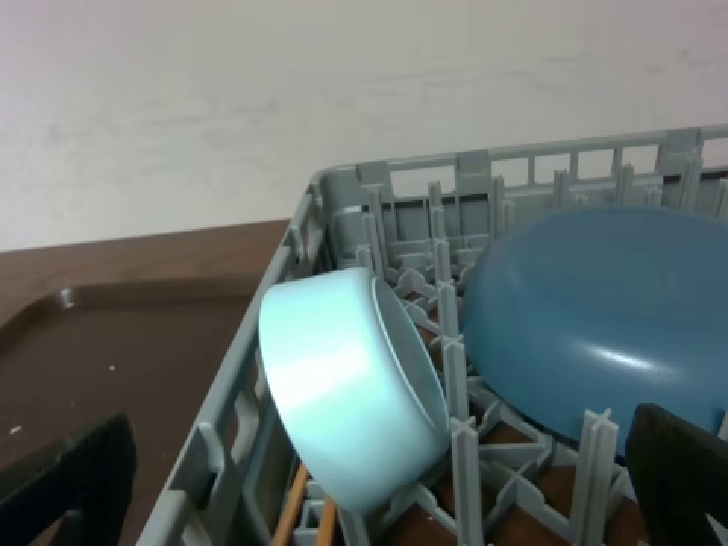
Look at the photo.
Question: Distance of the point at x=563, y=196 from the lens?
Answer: 0.460 m

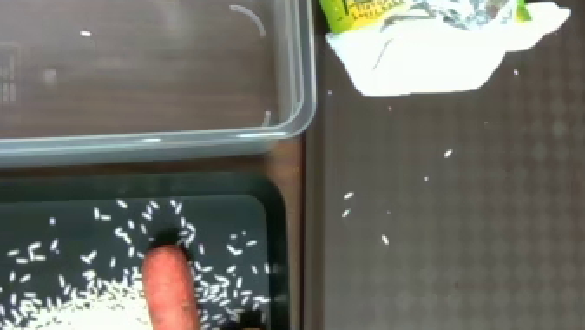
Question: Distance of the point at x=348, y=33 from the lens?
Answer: 0.392 m

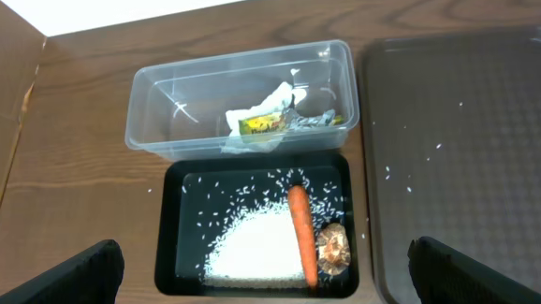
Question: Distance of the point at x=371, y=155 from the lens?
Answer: 0.446 m

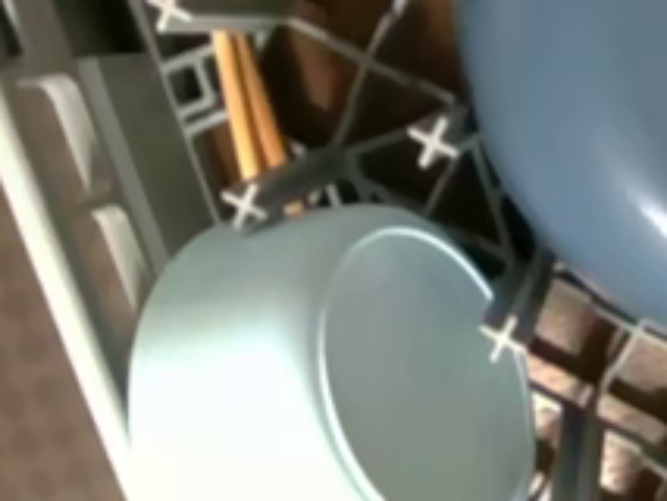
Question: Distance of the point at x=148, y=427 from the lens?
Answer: 0.238 m

